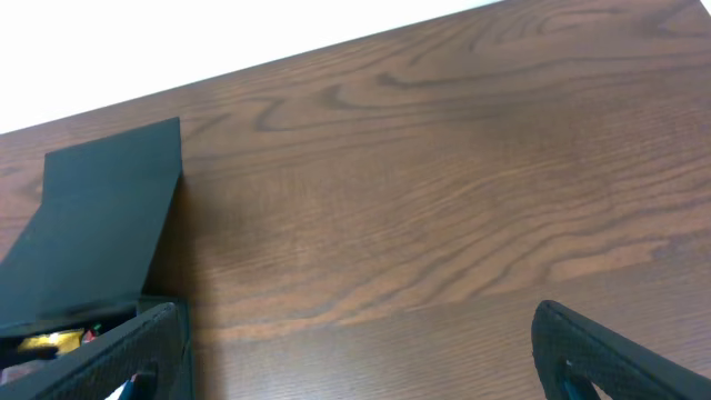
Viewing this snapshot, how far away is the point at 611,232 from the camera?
1.188 feet

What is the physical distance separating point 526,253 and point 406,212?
0.426 feet

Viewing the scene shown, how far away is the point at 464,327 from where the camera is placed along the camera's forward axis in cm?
35.7

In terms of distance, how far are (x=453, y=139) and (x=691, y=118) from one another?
9.81 inches

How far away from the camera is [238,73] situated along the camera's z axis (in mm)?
492

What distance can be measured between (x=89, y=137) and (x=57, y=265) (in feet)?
0.648

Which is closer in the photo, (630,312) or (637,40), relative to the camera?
(630,312)

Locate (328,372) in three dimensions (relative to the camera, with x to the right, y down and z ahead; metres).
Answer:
(-0.024, 0.177, 0.364)

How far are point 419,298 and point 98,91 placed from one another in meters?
0.512

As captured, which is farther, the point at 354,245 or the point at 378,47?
the point at 378,47

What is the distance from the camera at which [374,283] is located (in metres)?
0.383

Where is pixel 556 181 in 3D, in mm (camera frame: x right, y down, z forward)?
(219, -18, 385)

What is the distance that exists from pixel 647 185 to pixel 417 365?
0.988 feet

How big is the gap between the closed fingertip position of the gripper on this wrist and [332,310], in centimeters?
29.9

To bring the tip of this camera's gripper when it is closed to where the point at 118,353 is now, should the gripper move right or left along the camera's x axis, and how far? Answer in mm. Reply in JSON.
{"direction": "left", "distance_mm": 49}

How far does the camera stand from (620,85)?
0.406 meters

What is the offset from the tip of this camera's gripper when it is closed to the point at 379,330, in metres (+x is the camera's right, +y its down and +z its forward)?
(0.028, 0.101, 0.274)

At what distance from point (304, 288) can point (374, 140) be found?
7.43 inches

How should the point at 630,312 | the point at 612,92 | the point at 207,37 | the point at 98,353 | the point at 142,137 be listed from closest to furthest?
the point at 98,353 < the point at 630,312 < the point at 612,92 < the point at 207,37 < the point at 142,137

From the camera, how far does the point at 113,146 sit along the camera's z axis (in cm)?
48.8

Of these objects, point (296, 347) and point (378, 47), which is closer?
point (296, 347)

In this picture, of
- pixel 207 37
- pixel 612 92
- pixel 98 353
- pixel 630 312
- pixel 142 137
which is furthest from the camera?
pixel 142 137

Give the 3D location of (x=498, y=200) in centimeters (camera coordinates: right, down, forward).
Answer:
(15.8, 0.2, 38.9)

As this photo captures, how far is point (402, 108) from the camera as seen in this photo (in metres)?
0.439

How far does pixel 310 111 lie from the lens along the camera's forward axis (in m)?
0.457

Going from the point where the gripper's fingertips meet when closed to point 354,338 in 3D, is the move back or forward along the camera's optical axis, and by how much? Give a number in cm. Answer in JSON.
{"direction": "forward", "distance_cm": 27.5}

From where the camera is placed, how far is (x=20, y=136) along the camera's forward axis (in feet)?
1.704
